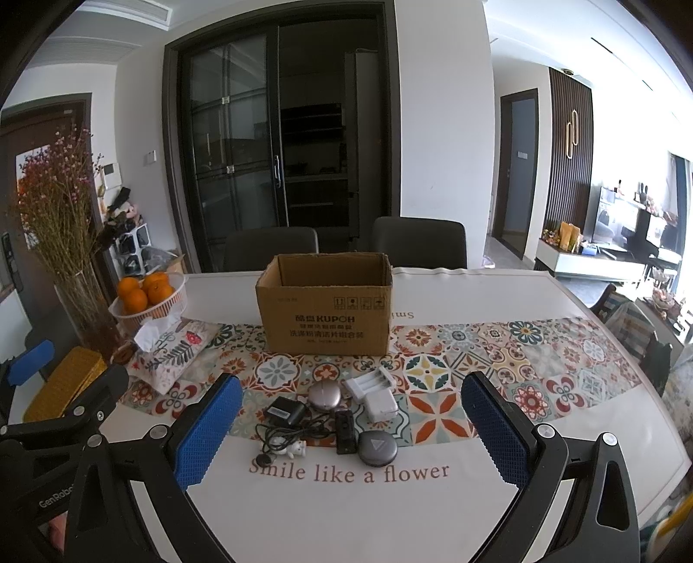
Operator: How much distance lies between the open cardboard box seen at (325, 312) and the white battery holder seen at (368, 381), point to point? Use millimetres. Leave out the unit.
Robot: 140
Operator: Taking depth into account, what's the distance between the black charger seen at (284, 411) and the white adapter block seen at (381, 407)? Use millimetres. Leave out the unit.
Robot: 143
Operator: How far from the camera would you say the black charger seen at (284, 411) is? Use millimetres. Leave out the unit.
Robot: 359
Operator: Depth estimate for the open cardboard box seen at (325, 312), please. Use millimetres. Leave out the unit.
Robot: 459
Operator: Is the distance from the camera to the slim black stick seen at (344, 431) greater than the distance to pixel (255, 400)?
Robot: No
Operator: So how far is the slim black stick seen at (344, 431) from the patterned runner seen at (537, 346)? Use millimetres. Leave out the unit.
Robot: 458
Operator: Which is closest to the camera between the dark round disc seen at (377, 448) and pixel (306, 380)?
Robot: dark round disc seen at (377, 448)
